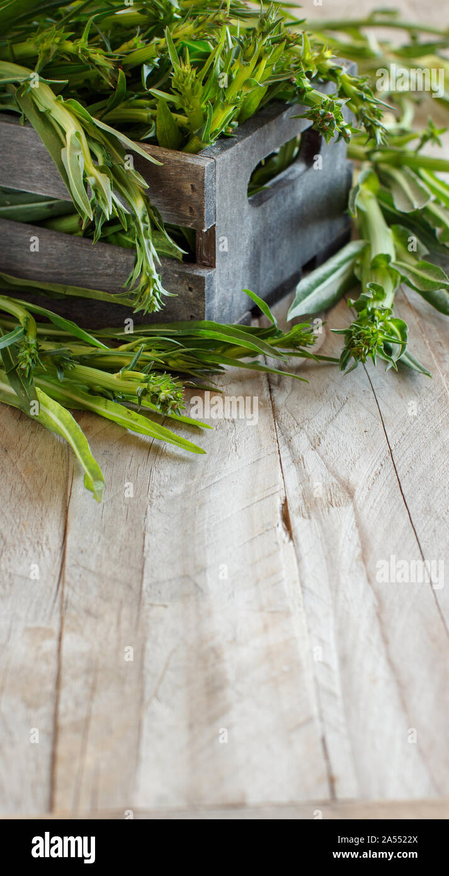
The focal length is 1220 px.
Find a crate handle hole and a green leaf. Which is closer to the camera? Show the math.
Crate handle hole: at (283, 165), depth ~ 92.0 cm
Green leaf: at (114, 413), depth ~ 79.3 cm
Depths: 79.3 < 92.0
Answer: green leaf
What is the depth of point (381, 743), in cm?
62.9
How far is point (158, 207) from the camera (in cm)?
81.2
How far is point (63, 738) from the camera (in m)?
0.632
